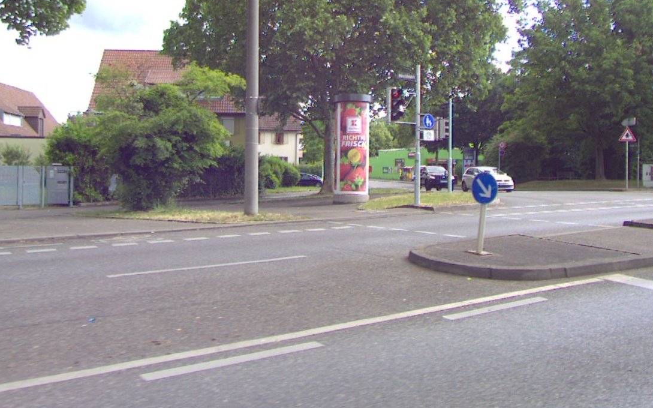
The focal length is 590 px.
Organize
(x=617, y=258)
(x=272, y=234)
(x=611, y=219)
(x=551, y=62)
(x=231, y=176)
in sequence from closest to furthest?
(x=617, y=258), (x=272, y=234), (x=611, y=219), (x=231, y=176), (x=551, y=62)

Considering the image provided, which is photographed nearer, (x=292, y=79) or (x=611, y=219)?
(x=611, y=219)

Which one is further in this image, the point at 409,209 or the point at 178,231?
the point at 409,209

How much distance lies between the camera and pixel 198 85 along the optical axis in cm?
1837

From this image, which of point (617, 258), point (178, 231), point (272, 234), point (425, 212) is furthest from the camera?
point (425, 212)

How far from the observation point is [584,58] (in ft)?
135

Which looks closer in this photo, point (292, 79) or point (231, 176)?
point (292, 79)

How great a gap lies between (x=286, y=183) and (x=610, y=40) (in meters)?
27.1

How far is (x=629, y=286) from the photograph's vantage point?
723 centimetres

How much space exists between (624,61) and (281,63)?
2636 cm

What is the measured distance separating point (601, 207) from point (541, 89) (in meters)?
27.4

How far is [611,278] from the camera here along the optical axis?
7.58m

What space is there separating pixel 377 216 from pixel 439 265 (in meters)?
6.60

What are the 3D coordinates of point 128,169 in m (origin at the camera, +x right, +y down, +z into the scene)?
(-6.79, -1.10, 19.43)

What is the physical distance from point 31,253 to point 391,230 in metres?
6.38

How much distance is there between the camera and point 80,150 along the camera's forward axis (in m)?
25.8

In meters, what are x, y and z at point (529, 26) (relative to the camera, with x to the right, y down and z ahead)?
(15.30, -13.12, 46.70)

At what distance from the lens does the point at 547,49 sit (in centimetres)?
4360

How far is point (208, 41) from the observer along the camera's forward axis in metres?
27.4

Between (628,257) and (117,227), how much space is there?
870 centimetres

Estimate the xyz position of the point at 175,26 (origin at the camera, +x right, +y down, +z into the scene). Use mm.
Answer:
(-7397, -8367, 27840)

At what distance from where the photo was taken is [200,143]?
1912 cm

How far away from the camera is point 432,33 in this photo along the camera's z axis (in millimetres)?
26149
